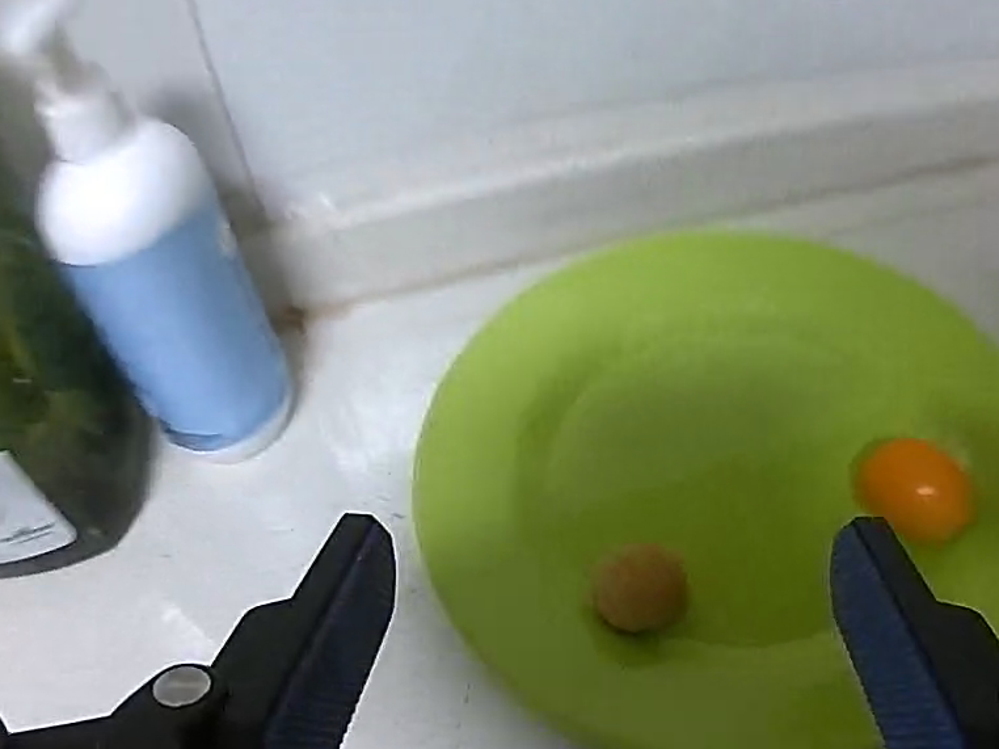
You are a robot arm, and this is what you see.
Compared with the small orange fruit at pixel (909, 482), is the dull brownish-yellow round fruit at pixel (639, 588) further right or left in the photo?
Left
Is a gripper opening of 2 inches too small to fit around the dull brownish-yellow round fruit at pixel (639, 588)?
No
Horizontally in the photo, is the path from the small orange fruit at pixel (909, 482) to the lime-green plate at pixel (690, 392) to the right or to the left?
Left
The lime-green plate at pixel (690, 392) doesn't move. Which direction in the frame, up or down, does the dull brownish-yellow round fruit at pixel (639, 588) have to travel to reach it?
Up
